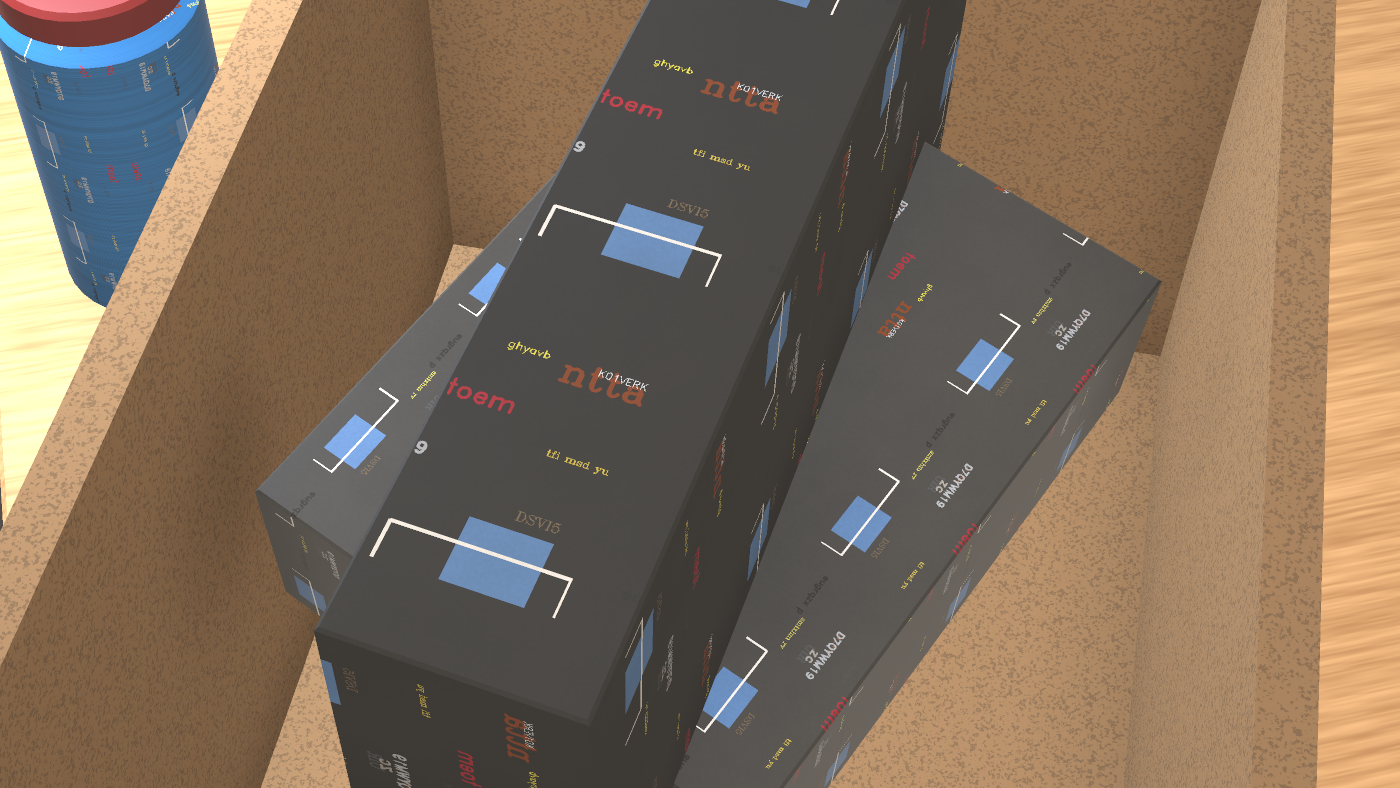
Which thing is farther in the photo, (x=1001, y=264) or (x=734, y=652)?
(x=1001, y=264)

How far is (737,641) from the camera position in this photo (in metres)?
0.57

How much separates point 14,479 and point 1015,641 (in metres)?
0.36

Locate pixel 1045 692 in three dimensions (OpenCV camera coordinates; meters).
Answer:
(0.115, 0.099, 0.742)

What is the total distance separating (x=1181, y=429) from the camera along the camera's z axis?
72.3 centimetres

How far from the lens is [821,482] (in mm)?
596

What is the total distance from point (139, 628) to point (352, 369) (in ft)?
0.60

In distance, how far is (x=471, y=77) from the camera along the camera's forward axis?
0.79 meters

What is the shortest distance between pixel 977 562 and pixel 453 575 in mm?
231

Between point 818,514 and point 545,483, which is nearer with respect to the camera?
point 545,483

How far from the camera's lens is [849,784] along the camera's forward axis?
0.72 metres

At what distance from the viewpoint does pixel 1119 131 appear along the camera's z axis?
0.75 metres

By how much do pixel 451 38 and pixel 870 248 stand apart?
0.756 feet

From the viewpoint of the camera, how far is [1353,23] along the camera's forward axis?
0.95 meters

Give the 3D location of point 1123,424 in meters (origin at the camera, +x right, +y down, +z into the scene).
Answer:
(0.154, 0.011, 0.812)

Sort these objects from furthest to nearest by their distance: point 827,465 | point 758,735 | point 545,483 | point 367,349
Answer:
1. point 367,349
2. point 827,465
3. point 758,735
4. point 545,483

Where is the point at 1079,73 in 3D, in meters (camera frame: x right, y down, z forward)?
(0.125, -0.105, 0.732)

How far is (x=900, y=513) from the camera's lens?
59.2 cm

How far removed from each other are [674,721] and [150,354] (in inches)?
6.26

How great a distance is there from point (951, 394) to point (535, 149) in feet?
0.83

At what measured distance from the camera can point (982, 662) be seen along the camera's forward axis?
2.456 feet

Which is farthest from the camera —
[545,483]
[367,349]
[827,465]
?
[367,349]
